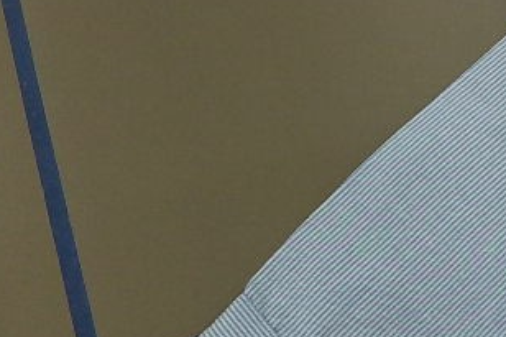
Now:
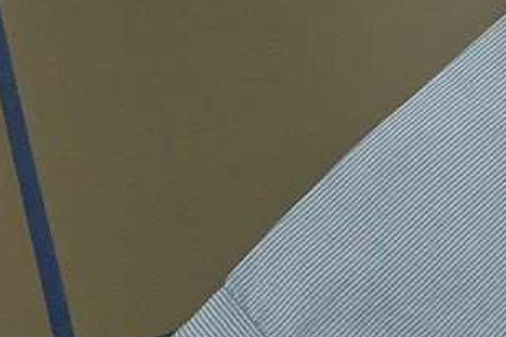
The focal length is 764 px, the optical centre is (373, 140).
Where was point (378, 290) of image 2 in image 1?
[396, 296]
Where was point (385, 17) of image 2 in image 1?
[401, 25]
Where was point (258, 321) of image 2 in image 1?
[278, 327]
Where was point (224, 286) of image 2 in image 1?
[244, 293]
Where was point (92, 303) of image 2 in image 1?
[115, 309]
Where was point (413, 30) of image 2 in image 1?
[429, 38]
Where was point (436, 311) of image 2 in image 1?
[453, 318]
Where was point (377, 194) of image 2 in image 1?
[394, 202]
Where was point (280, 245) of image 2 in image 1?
[298, 252]
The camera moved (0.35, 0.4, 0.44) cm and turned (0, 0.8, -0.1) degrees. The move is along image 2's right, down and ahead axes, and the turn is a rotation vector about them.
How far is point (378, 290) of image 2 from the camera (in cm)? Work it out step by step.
Same point in image 1: (396, 296)
Lens distortion: small
Without the rotation = (396, 296) rotated by (0, -0.8, 0.1) degrees = (385, 296)
Parallax in x = 385 - 378 = 7 px, too small to triangulate
Depth: about 39.2 cm
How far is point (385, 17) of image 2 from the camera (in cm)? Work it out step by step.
Same point in image 1: (401, 25)
Lens distortion: small
Without the rotation = (401, 25) rotated by (0, -0.8, 0.1) degrees = (391, 25)
Parallax in y = 25 - 17 = 8 px, too small to triangulate
Depth: about 43.7 cm
